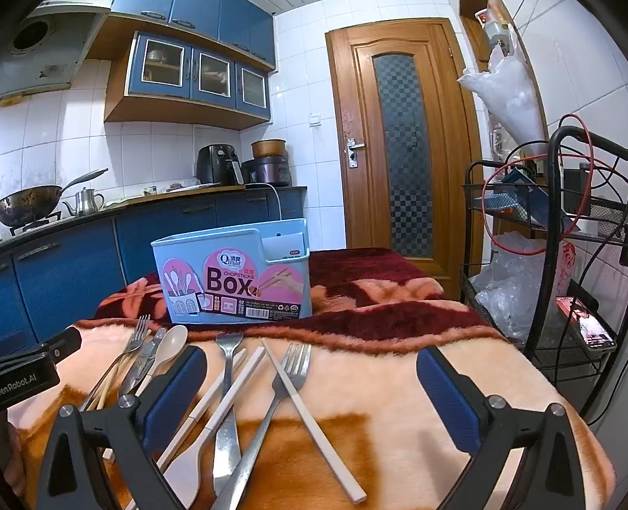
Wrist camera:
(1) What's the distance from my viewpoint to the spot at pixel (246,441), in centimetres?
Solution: ~11.8 centimetres
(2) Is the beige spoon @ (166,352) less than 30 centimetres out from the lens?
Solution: yep
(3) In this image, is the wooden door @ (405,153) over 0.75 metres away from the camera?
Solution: yep
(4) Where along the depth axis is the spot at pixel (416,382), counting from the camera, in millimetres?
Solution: ~159 millimetres
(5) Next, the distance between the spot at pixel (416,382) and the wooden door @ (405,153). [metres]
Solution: ~1.416 metres
